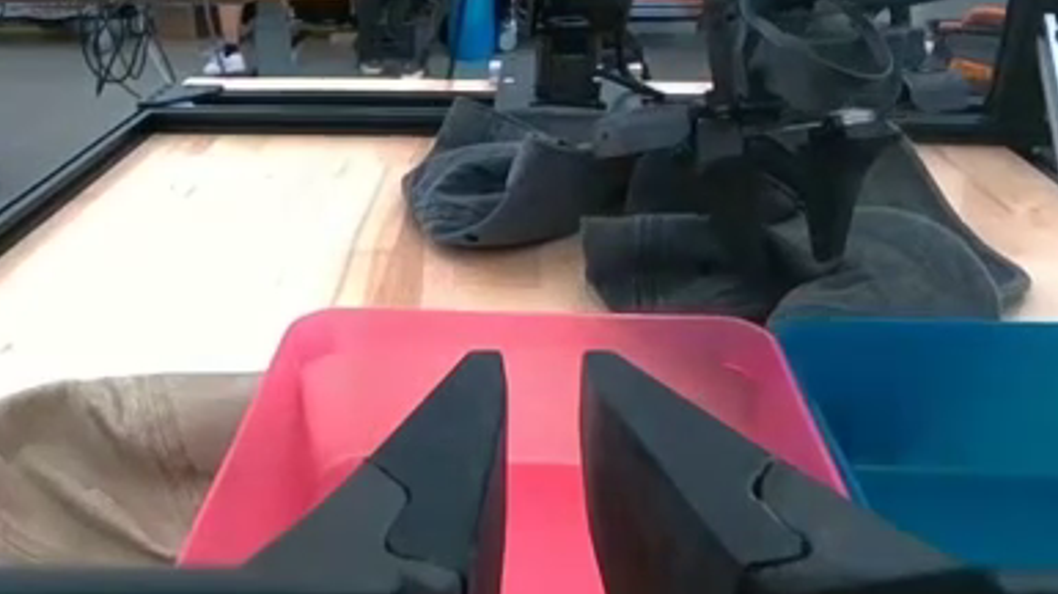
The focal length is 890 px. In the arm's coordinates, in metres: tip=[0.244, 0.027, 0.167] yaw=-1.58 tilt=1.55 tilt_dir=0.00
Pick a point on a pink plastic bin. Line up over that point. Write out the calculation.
Pink plastic bin: pixel (361, 361)
Going straight down, the gripper lands: below the image
Offset right in the image ≈ -0.056 m
Offset up in the image ≈ 0.226 m
Image right, in the arm's axes = (cos(yaw), sin(yaw)) = (cos(-1.58), sin(-1.58)) = (-0.009, -1.000)
Image up, in the arm's axes = (-sin(yaw), cos(yaw)) = (1.000, -0.009)
Move = offset right · image right + offset up · image up = -0.056 · (-0.009, -1.000) + 0.226 · (1.000, -0.009) = (0.227, 0.054) m
Target = tip + move = (0.244, 0.027) + (0.227, 0.054) = (0.471, 0.081) m
Length of the move = √(0.227² + 0.054²) = 0.233 m
Lined up already (within 0.02 m)? 0.233 ≥ 0.02, so no
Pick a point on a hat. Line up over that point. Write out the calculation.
Hat: pixel (61, 482)
Going straight down, the gripper lands: below the image
Offset right in the image ≈ -0.161 m
Offset up in the image ≈ 0.174 m
Image right, in the arm's axes = (cos(yaw), sin(yaw)) = (cos(-1.58), sin(-1.58)) = (-0.009, -1.000)
Image up, in the arm's axes = (-sin(yaw), cos(yaw)) = (1.000, -0.009)
Move = offset right · image right + offset up · image up = -0.161 · (-0.009, -1.000) + 0.174 · (1.000, -0.009) = (0.175, 0.159) m
Target = tip + move = (0.244, 0.027) + (0.175, 0.159) = (0.419, 0.186) m
Length of the move = √(0.175² + 0.159²) = 0.236 m
Lined up already (within 0.02 m)? 0.236 ≥ 0.02, so no
